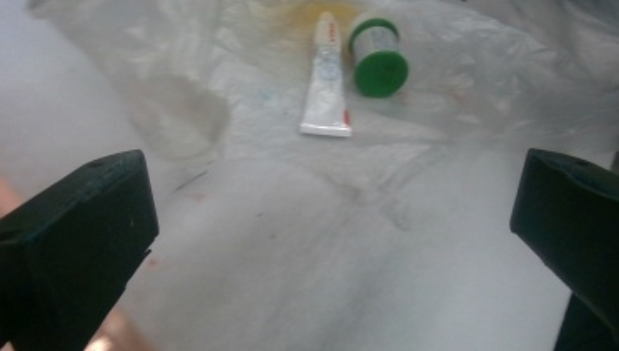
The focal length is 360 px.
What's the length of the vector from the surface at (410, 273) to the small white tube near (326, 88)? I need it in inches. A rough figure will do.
6 inches
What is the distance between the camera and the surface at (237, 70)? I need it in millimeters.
274 millimeters
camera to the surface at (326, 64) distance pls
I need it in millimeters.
274 millimeters
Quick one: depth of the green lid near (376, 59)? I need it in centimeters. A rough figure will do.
25 centimeters
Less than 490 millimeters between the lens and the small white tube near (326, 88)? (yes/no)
yes
